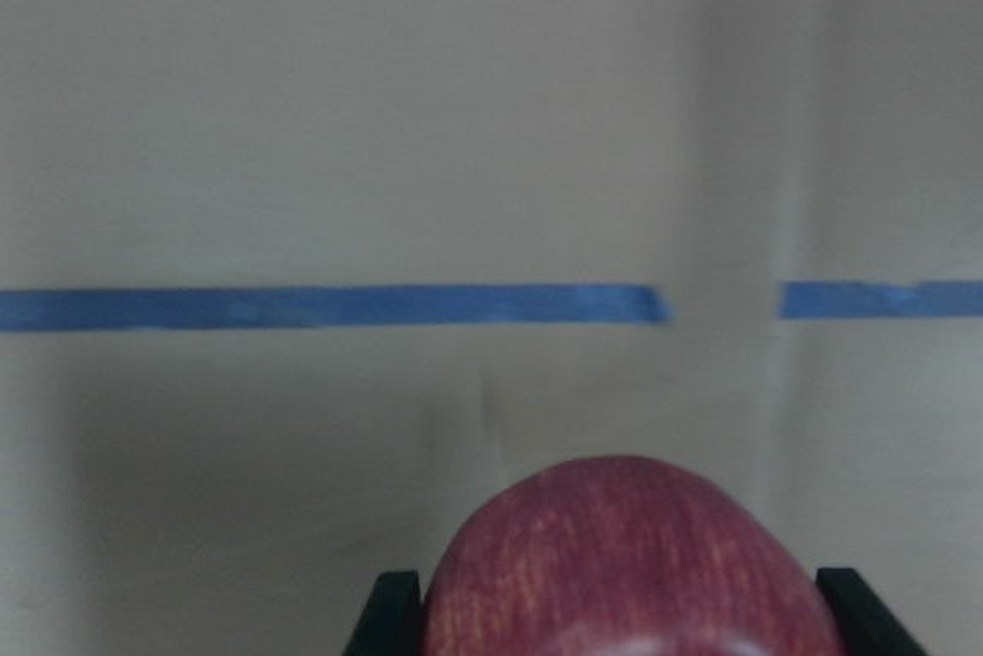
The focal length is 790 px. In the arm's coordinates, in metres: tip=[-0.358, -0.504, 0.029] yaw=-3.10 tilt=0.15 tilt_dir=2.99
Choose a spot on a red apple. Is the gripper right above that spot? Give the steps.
Red apple: pixel (610, 591)
Spot straight below the gripper: (614, 598)
Error right in the picture: about -0.005 m
Error up in the picture: about 0.010 m
Picture right, in the arm's axes = (cos(yaw), sin(yaw)) = (cos(-3.10), sin(-3.10)) = (-0.999, -0.042)
Picture up, in the arm's axes = (-sin(yaw), cos(yaw)) = (0.042, -0.999)
Move = error right * picture right + error up * picture up = -0.005 * (-0.999, -0.042) + 0.010 * (0.042, -0.999) = (0.005, -0.010) m
Target = tip + move = (-0.358, -0.504) + (0.005, -0.010) = (-0.353, -0.514) m
Length of the move = sqrt(0.005^2 + (-0.010)^2) = 0.011 m
Lined up (within 0.02 m)? 0.011 < 0.02, so yes
